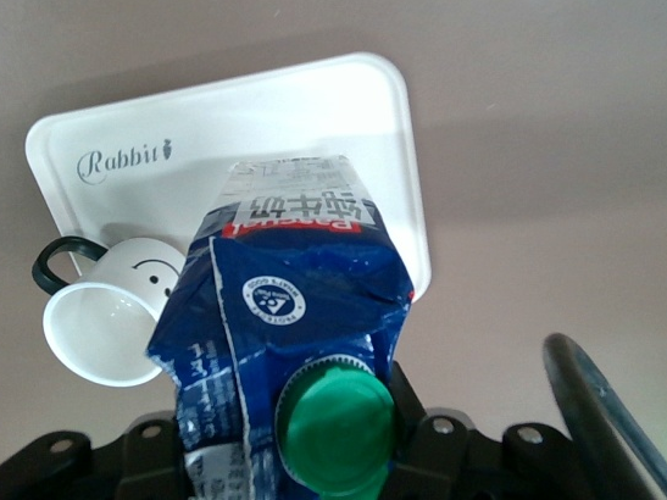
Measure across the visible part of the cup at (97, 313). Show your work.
Physical size ≈ 10.3 cm
Opposite edges: (83, 377), (112, 248)
Apparent size = √((112 - 83)² + (377 - 248)²) = 132 px
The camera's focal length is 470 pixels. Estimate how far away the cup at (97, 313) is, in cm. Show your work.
Distance = focal length × physical size / apparent size = 470 × 10.3 / 132 = 36.7 cm
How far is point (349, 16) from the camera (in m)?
0.343
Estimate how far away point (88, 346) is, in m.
0.376
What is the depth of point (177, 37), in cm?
35.4
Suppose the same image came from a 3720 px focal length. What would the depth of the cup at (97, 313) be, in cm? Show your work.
Distance = focal length × physical size / apparent size = 3720 × 10.3 / 132 = 290.3 cm
